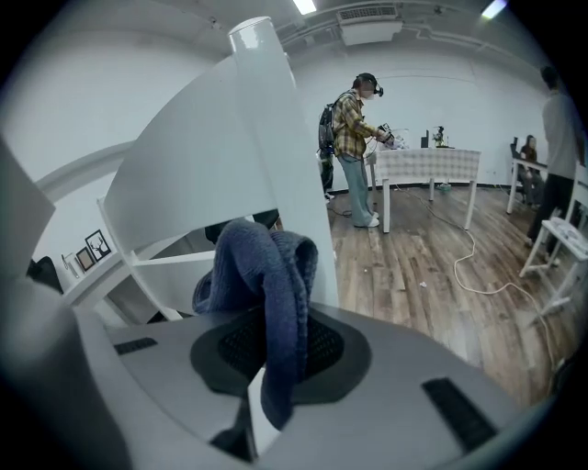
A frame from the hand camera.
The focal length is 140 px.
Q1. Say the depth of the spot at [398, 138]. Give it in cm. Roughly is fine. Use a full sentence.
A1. Seen from the camera, the spot at [398, 138] lies at a depth of 99 cm.

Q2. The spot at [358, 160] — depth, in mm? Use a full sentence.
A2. From the lens, the spot at [358, 160] is about 1070 mm away.

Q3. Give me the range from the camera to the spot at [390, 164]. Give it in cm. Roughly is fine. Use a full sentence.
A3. The z-distance from the camera to the spot at [390, 164] is 86 cm.

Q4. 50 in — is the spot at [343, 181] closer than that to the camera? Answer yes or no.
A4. No.

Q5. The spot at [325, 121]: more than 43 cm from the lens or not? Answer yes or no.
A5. Yes.

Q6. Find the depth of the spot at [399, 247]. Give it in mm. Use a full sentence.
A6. The distance between the lens and the spot at [399, 247] is 966 mm.

